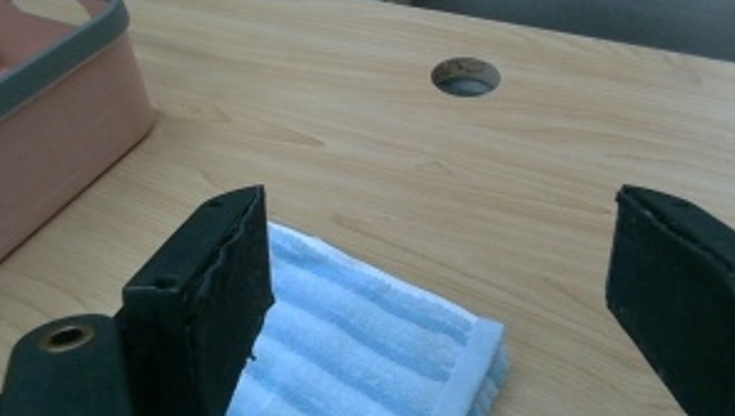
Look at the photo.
viewer distance to the surface at [688, 180] = 30.2cm
the surface at [504, 389] distance from viewpoint = 23.1cm
the surface at [589, 200] distance to camera = 29.8cm
nearer to lens (the surface at [143, 150] / the surface at [703, 8]) = the surface at [143, 150]
